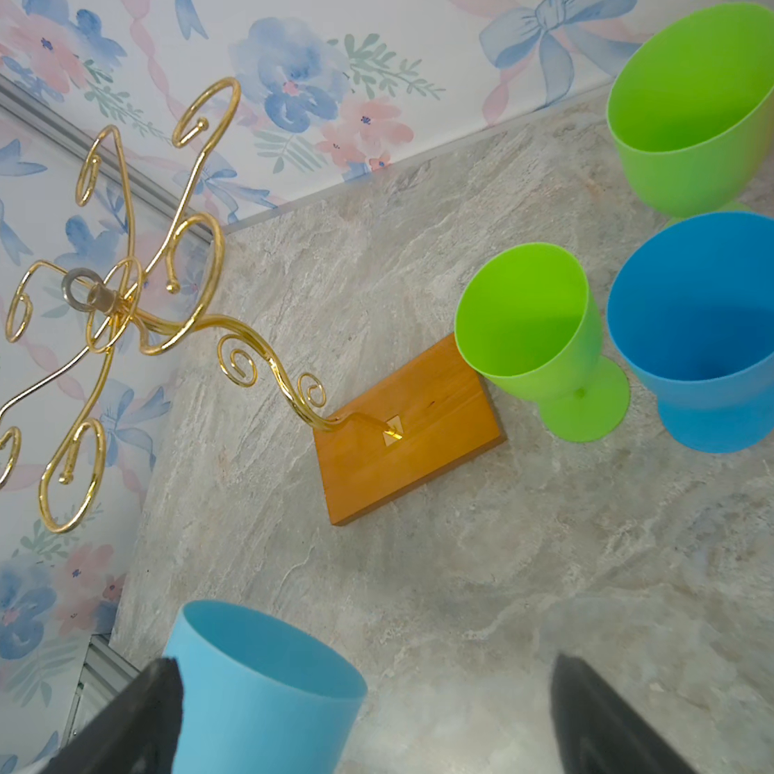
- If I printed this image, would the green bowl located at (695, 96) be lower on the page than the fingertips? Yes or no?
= no
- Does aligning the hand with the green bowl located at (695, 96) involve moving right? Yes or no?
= yes
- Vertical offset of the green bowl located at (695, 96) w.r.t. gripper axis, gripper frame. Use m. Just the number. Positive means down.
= -0.125
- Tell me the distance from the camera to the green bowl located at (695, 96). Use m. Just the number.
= 0.297
